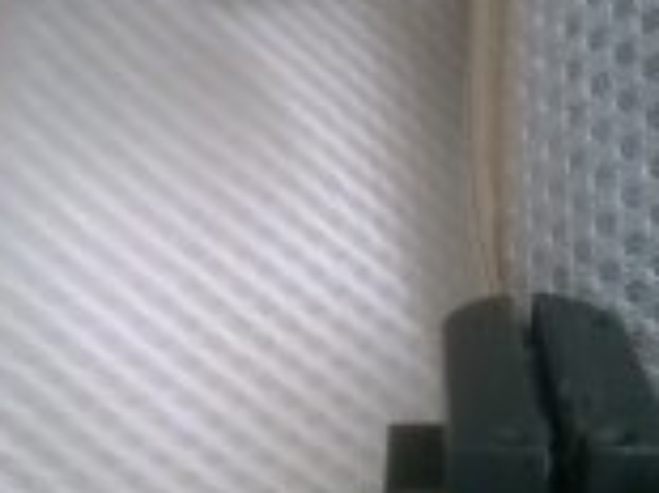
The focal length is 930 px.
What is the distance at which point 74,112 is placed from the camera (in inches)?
5.55

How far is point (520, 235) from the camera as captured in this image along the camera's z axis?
121 mm

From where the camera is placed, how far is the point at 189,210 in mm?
138

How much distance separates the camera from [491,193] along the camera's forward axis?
0.125 meters

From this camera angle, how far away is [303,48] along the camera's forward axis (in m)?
0.145

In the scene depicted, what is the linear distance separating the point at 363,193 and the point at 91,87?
0.043m

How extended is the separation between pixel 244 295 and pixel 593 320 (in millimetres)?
58

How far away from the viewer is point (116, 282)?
0.135m

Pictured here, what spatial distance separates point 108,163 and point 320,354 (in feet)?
0.136

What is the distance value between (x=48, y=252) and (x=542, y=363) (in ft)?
0.250

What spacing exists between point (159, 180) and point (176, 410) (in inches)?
1.32

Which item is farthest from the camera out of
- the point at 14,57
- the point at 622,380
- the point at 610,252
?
the point at 14,57

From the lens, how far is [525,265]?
12.0 centimetres

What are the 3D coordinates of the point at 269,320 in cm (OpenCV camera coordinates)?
(-0.8, 1.1, 13.5)

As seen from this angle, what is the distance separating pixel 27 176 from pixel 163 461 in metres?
0.045

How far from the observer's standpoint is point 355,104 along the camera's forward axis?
14.3 cm

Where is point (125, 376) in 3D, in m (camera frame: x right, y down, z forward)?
(-0.028, 0.018, 0.132)

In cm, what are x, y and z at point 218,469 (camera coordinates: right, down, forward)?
(-1.5, 3.1, 12.9)

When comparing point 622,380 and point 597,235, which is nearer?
point 622,380

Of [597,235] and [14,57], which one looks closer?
[597,235]

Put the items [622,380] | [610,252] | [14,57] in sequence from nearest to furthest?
[622,380], [610,252], [14,57]

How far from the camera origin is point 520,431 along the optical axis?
74mm

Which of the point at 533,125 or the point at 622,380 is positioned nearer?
the point at 622,380
